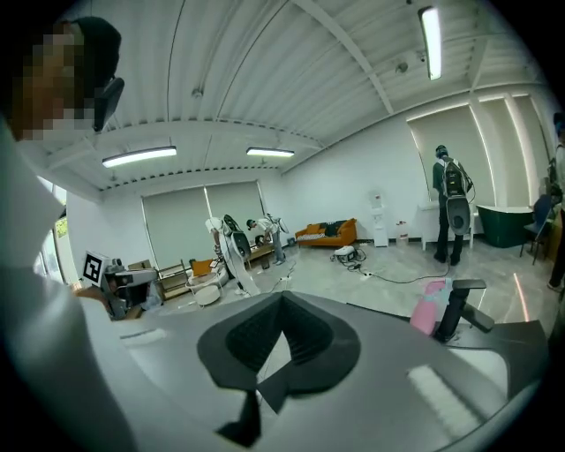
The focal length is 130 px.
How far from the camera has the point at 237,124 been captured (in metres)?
1.82

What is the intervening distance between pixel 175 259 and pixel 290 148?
4.24 meters

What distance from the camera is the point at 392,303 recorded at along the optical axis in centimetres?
107.9

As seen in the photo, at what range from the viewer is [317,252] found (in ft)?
11.15

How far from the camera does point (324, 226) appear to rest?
3.83 meters

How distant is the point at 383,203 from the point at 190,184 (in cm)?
475.9

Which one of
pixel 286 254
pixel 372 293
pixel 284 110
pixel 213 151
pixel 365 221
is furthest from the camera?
pixel 286 254

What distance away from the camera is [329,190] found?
138.94 inches

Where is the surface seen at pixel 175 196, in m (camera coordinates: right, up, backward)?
(-2.840, 0.770, -2.940)

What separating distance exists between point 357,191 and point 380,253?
5.113 ft

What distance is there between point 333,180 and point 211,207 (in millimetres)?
3454

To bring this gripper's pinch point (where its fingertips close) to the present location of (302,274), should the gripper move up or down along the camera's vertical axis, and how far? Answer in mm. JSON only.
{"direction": "down", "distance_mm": 883}

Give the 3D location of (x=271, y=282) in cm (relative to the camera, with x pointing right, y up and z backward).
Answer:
(-20.7, -109.3, -241.0)

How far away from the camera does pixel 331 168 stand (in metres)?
3.31

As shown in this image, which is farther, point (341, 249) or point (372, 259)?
point (341, 249)

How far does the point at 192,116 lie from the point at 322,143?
9.573 ft

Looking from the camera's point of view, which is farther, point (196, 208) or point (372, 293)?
point (196, 208)

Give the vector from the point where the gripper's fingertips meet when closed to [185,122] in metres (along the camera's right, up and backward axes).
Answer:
(-1.373, 1.530, -1.262)

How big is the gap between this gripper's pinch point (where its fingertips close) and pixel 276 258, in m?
3.35

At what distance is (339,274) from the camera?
6.756 ft

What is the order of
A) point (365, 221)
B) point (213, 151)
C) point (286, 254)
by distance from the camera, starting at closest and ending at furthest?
point (213, 151), point (365, 221), point (286, 254)

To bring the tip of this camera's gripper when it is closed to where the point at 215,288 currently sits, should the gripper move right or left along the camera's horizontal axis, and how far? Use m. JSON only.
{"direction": "left", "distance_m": 1.239}

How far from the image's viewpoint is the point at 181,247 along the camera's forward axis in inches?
117.63

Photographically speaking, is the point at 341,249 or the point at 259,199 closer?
the point at 341,249

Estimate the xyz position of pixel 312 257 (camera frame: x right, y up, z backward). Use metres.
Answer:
(0.725, -0.781, -3.168)

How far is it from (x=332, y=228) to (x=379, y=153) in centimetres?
204.8

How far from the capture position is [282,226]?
10.754 feet
